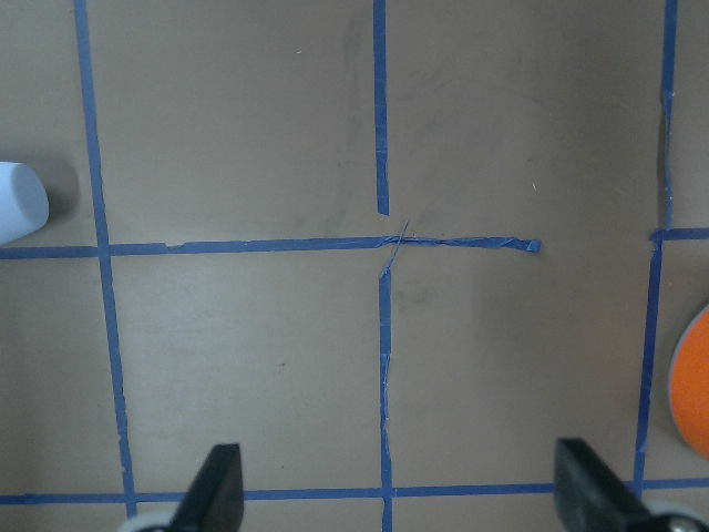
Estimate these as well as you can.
Q: I'd like the distance from the camera to the spot at (587, 423). Answer in inches.
A: 18.5
Q: Range to the spot at (555, 372) in inches?
A: 18.2
Q: Distance of the spot at (80, 292) from the lens in inches?
A: 17.8
Q: I want to know how far the spot at (260, 438) is from the camera. Answer in inches.
A: 18.6
Q: the depth at the spot at (523, 368) in inches?
A: 18.1
Q: I'd like the distance from the camera to the spot at (655, 448). Answer in inches.
A: 18.6
Q: What distance separates the spot at (54, 131) from the camera in inches?
A: 16.9
